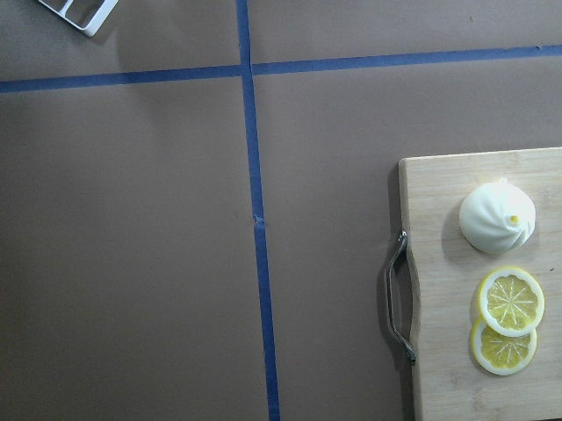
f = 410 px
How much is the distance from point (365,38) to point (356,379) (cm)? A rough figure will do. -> approx. 30 cm
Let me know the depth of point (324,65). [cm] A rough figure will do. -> approx. 36 cm
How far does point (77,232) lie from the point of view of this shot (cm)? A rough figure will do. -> approx. 35 cm
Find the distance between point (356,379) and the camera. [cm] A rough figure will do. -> approx. 36 cm
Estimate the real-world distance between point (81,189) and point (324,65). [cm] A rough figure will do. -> approx. 24 cm
